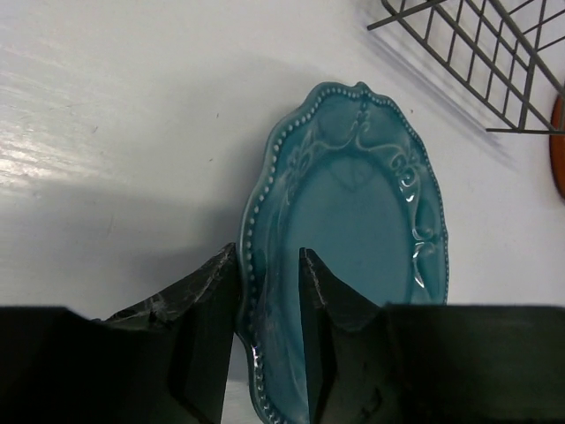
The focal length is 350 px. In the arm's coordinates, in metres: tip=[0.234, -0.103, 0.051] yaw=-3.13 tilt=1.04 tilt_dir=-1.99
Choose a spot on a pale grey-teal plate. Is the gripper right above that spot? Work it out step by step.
Pale grey-teal plate: pixel (346, 190)
Spot straight below the gripper: (268, 254)
Offset right in the image: about 0.076 m
Offset up in the image: about 0.034 m
Image right, in the arm's axes = (cos(yaw), sin(yaw)) = (cos(-3.13), sin(-3.13)) = (-1.000, -0.012)
Image up, in the arm's axes = (-sin(yaw), cos(yaw)) = (0.012, -1.000)
Move = offset right * image right + offset up * image up = 0.076 * (-1.000, -0.012) + 0.034 * (0.012, -1.000) = (-0.076, -0.035) m
New position = tip + move = (0.234, -0.103) + (-0.076, -0.035) = (0.158, -0.138) m
Distance to move = sqrt((-0.076)^2 + (-0.035)^2) = 0.084 m
Lined up (within 0.02 m)? 0.084 >= 0.02, so no
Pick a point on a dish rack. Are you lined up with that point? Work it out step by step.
Dish rack: pixel (499, 48)
Spot straight below the gripper: (268, 254)
Offset right in the image: about 0.286 m
Offset up in the image: about 0.189 m
Image right, in the arm's axes = (cos(yaw), sin(yaw)) = (cos(-3.13), sin(-3.13)) = (-1.000, -0.012)
Image up, in the arm's axes = (-sin(yaw), cos(yaw)) = (0.012, -1.000)
Move = offset right * image right + offset up * image up = 0.286 * (-1.000, -0.012) + 0.189 * (0.012, -1.000) = (-0.284, -0.192) m
New position = tip + move = (0.234, -0.103) + (-0.284, -0.192) = (-0.050, -0.295) m
Distance to move = sqrt((-0.284)^2 + (-0.192)^2) = 0.343 m
Lined up (within 0.02 m)? 0.343 >= 0.02, so no
